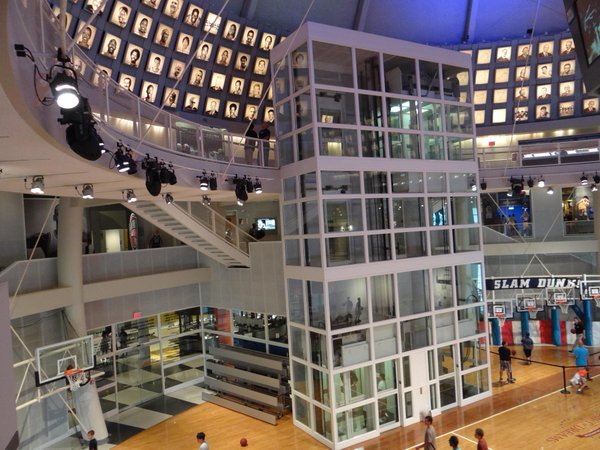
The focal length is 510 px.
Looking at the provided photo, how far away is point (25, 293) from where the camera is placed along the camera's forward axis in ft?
42.0

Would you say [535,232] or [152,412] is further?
[535,232]

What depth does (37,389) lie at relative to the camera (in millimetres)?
13273

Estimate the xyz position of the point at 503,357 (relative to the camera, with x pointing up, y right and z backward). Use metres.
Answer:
(-4.12, 6.33, -15.79)

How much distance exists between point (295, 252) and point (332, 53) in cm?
520

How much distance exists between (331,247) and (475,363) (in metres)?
5.94

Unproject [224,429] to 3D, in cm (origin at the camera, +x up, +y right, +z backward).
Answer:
(-568, -210, -1412)

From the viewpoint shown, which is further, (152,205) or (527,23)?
(527,23)

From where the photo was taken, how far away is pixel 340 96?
42.1ft

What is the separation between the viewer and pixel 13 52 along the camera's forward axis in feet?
10.9

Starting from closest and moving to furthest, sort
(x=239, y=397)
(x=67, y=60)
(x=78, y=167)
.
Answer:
1. (x=67, y=60)
2. (x=78, y=167)
3. (x=239, y=397)

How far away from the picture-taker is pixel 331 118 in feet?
41.7

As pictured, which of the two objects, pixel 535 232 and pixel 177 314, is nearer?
pixel 177 314

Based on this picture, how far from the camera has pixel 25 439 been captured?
13.1m

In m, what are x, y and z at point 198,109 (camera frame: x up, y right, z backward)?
(5.02, -4.41, -22.09)

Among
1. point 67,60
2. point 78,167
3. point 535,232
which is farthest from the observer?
point 535,232

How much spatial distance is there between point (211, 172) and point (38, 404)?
7866 millimetres

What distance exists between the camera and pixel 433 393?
13945mm

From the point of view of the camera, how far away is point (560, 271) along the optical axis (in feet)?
67.7

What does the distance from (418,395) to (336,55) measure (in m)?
9.15

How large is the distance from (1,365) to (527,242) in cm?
2083

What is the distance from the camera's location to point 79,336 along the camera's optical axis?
1404 cm

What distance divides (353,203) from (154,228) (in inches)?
369
